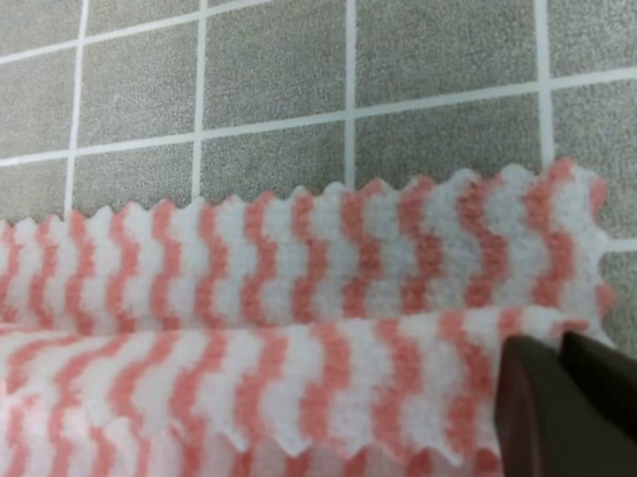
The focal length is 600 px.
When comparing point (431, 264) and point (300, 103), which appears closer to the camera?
point (431, 264)

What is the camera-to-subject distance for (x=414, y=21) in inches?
6.24

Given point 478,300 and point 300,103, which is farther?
point 300,103

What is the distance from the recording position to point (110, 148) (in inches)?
7.57

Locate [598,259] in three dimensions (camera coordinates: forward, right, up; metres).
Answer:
(0.132, 0.063, -0.001)

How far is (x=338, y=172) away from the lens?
0.526 ft

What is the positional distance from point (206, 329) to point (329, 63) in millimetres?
81

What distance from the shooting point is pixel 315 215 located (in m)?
0.160

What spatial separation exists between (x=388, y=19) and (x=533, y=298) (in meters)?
0.082

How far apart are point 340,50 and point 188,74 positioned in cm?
4.9

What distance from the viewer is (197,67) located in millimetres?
184

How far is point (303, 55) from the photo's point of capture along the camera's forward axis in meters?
0.170

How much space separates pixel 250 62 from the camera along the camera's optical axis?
0.580ft

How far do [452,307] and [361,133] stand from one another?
5.1cm

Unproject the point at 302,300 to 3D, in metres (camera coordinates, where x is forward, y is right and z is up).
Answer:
(0.158, -0.002, -0.012)

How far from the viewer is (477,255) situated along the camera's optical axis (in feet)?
0.468

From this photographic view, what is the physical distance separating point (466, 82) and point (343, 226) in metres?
0.046

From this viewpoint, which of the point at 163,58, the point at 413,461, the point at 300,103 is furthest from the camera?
the point at 163,58

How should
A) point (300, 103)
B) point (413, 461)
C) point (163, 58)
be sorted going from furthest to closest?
point (163, 58)
point (300, 103)
point (413, 461)

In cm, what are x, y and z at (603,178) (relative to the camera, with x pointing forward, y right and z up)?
(13.5, 6.5, 1.7)

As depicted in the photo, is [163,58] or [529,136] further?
[163,58]

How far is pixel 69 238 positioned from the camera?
19.2cm

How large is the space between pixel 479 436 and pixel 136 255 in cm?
10.8
